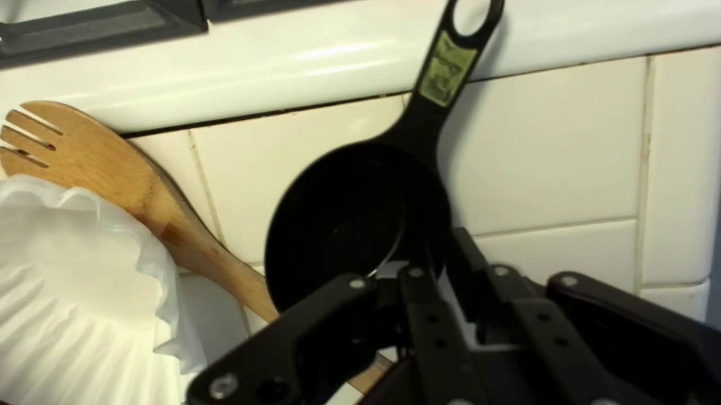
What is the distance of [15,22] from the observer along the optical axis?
0.22 metres

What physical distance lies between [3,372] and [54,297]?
0.04 meters

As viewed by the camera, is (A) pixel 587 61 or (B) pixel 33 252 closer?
(A) pixel 587 61

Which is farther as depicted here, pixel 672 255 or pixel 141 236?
pixel 672 255

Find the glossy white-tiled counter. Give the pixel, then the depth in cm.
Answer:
(551, 163), 20.9 cm

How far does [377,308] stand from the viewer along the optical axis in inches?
4.73

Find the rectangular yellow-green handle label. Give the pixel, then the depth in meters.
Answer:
[446,68], 0.183 meters

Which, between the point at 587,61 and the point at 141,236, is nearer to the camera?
the point at 141,236

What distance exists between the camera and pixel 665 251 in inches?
8.66

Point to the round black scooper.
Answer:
(338,214)

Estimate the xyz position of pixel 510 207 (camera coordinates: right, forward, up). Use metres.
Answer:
(0.078, 0.218, -0.001)

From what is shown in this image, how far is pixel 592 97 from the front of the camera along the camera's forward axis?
0.648 feet

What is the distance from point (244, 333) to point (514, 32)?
223 millimetres

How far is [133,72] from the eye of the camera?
21.2 cm

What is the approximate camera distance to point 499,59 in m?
0.20

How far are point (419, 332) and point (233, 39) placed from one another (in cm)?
17.5

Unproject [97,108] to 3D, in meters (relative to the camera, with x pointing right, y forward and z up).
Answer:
(-0.140, 0.219, 0.051)

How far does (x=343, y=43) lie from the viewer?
200 millimetres

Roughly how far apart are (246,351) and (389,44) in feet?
0.52

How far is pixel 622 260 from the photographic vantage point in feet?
0.73
